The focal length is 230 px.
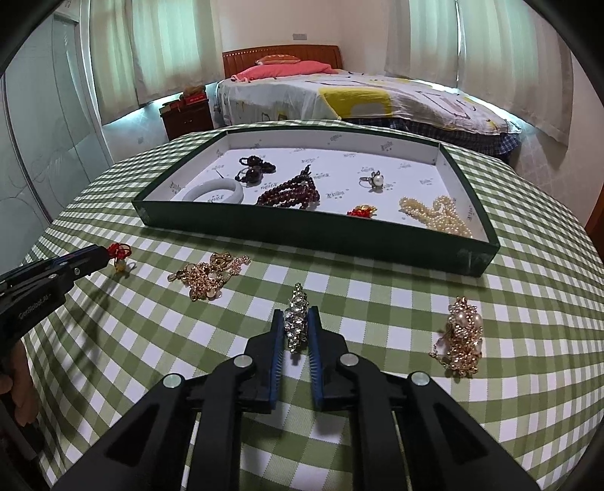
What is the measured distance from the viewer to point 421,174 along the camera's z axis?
0.803 feet

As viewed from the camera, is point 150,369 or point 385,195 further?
point 385,195

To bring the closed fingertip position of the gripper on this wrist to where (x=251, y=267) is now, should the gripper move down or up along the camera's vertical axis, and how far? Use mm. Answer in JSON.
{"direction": "up", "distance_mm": 30}

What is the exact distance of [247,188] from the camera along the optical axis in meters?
0.243

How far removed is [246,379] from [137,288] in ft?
0.483

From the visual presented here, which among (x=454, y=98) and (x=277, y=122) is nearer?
(x=277, y=122)

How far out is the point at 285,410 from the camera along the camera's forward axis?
98 millimetres

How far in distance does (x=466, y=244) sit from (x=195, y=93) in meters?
2.345

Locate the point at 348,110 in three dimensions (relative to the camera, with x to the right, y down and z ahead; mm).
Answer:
(139, -377, 484)

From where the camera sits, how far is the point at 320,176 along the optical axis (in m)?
0.247

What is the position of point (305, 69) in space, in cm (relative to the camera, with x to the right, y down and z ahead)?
(10.2, -173.8, 158.8)

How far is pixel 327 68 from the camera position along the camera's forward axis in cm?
164.0

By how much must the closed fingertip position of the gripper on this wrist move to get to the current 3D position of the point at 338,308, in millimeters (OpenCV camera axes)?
(26, -7, 9)

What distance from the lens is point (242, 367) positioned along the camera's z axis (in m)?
0.071

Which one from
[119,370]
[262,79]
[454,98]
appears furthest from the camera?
[262,79]

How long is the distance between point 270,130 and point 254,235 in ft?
0.715

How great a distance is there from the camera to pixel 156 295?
15.4 centimetres

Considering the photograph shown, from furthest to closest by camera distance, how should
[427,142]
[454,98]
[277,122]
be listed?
[454,98] > [277,122] > [427,142]

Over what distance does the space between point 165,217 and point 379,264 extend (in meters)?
0.193

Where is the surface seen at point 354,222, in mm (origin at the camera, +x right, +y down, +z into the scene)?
(38, -23, 140)

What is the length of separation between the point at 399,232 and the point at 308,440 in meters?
0.129

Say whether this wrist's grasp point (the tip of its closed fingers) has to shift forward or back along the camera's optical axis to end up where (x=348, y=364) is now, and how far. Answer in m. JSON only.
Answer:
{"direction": "back", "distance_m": 0.059}

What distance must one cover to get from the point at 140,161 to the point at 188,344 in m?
0.507

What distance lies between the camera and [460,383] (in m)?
0.092

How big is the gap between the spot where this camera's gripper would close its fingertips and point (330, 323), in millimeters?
20

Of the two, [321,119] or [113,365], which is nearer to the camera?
[113,365]

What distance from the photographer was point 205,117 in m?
1.728
